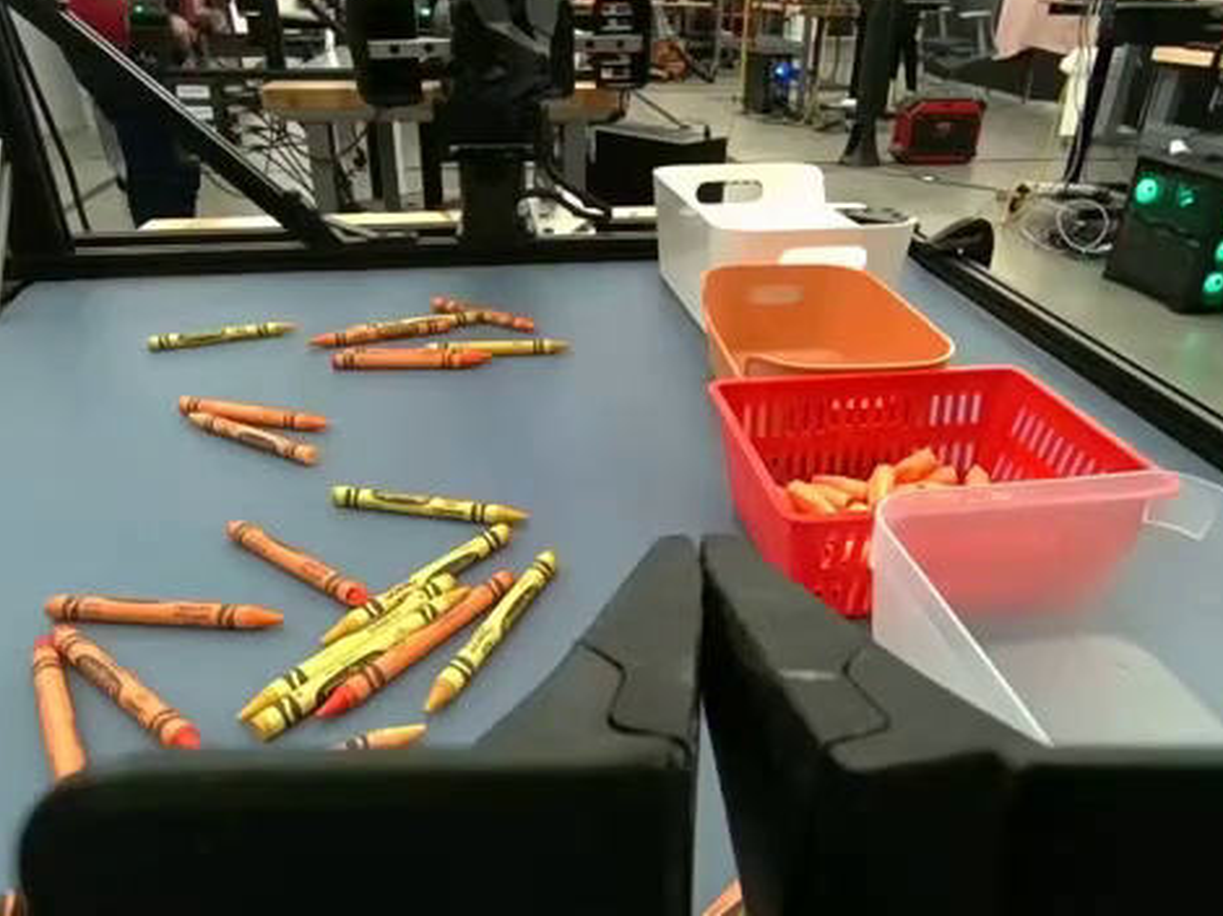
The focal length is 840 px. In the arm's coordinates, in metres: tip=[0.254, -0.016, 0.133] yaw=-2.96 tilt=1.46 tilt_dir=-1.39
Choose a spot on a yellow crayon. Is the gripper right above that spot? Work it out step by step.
Yellow crayon: pixel (352, 498)
Spot straight below the gripper: below the picture
Gap right in the picture ≈ -0.133 m
Gap up in the picture ≈ 0.245 m
Picture right, in the arm's axes = (cos(yaw), sin(yaw)) = (cos(-2.96), sin(-2.96)) = (-0.984, -0.181)
Picture up, in the arm's axes = (-sin(yaw), cos(yaw)) = (0.181, -0.984)
Move = gap right · picture right + gap up · picture up = -0.133 · (-0.984, -0.181) + 0.245 · (0.181, -0.984) = (0.175, -0.217) m
New position = tip + move = (0.254, -0.016) + (0.175, -0.217) = (0.429, -0.233) m
Distance to move = √(0.175² + (-0.217)²) = 0.279 m
Lined up (within 0.02 m)? 0.279 ≥ 0.02, so no
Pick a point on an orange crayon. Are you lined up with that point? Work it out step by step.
Orange crayon: pixel (243, 412)
Spot straight below the gripper: below the picture
Gap right in the picture ≈ -0.217 m
Gap up in the picture ≈ 0.331 m
Picture right, in the arm's axes = (cos(yaw), sin(yaw)) = (cos(-2.96), sin(-2.96)) = (-0.984, -0.181)
Picture up, in the arm's axes = (-sin(yaw), cos(yaw)) = (0.181, -0.984)
Move = gap right · picture right + gap up · picture up = -0.217 · (-0.984, -0.181) + 0.331 · (0.181, -0.984) = (0.273, -0.286) m
New position = tip + move = (0.254, -0.016) + (0.273, -0.286) = (0.527, -0.302) m
Distance to move = √(0.273² + (-0.286)²) = 0.395 m
Lined up (within 0.02 m)? 0.395 ≥ 0.02, so no
